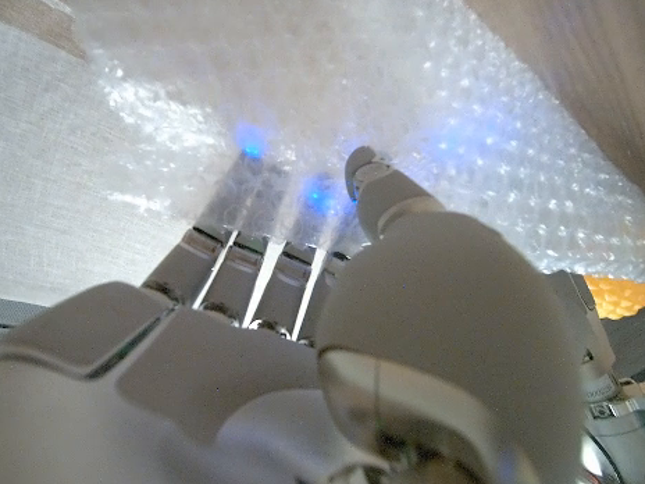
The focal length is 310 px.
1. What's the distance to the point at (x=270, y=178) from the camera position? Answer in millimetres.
126 millimetres
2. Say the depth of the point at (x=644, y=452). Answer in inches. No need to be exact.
9 inches
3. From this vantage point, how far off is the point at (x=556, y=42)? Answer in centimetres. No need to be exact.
15 centimetres
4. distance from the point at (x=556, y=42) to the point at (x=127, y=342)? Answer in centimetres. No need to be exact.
19 centimetres
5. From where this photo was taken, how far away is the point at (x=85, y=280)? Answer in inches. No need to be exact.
26 inches
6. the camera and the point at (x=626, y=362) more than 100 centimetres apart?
yep
